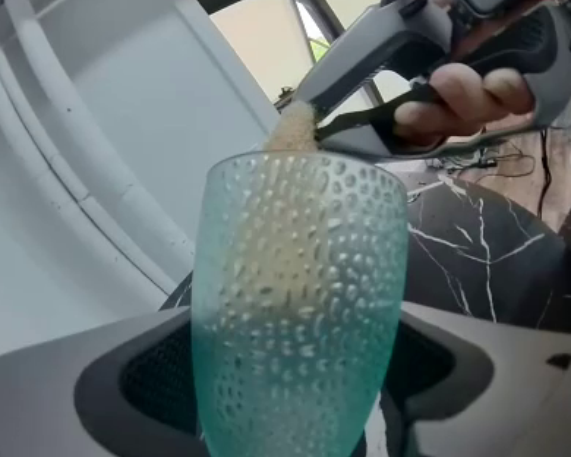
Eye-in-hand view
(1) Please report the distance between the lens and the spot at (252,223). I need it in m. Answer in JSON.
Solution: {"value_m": 0.072}
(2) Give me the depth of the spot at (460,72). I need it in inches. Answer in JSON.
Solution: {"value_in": 1.9}
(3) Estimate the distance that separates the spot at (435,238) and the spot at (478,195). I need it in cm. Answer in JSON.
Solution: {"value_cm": 9.4}
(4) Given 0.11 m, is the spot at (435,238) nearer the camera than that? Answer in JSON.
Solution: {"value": false}
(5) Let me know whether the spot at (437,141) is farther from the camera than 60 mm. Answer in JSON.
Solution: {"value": true}
